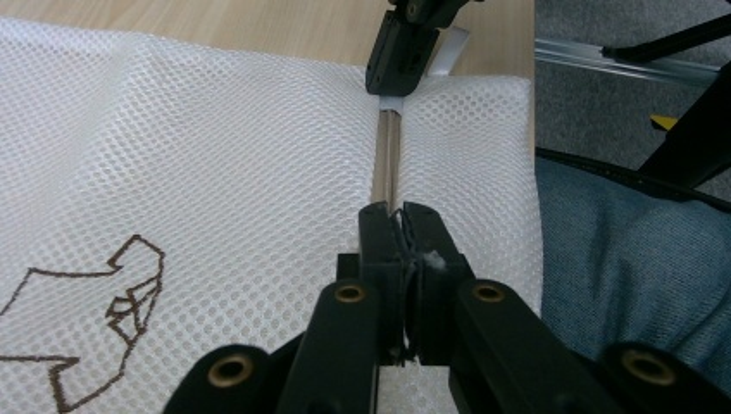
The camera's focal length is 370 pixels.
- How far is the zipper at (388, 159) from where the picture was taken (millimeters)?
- 183 mm
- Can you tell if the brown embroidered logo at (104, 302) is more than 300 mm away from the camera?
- No
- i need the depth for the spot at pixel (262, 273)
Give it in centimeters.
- 15.8 cm
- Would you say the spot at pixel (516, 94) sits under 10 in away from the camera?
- Yes
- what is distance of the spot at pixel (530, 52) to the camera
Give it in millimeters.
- 223 mm
